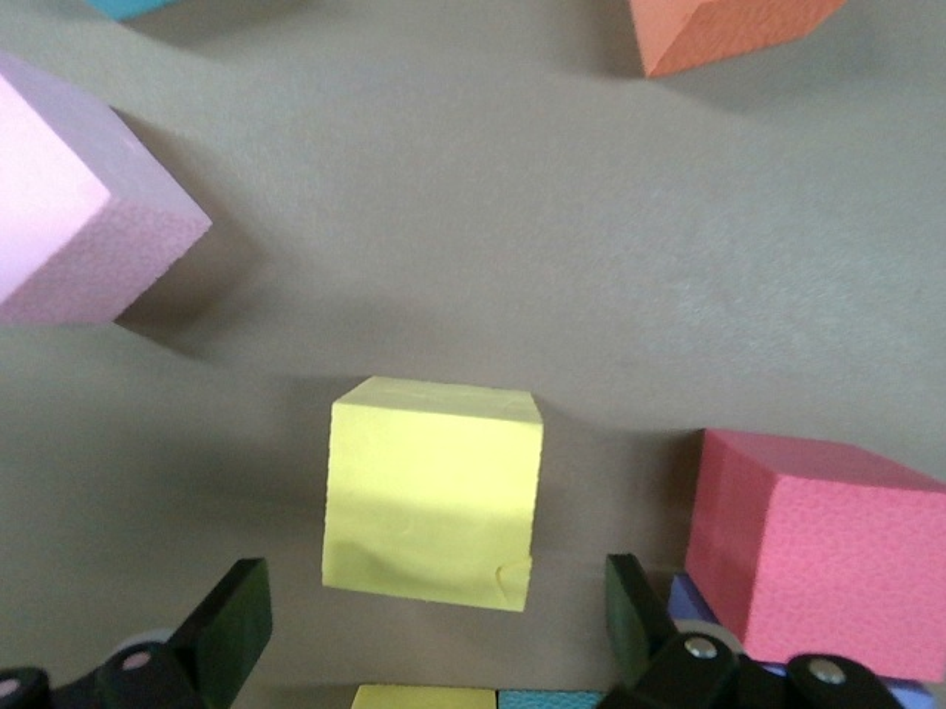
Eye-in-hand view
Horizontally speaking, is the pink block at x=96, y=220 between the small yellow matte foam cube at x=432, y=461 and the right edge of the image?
no
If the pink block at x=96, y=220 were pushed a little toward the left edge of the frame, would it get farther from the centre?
yes
